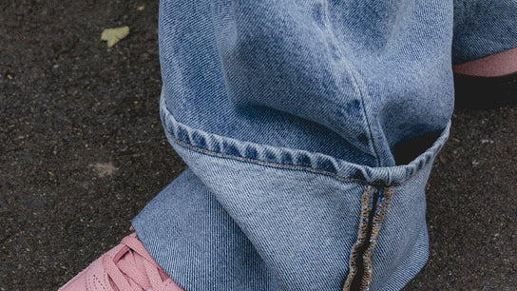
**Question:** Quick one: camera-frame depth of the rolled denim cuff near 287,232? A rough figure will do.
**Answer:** Roughly 875 mm.

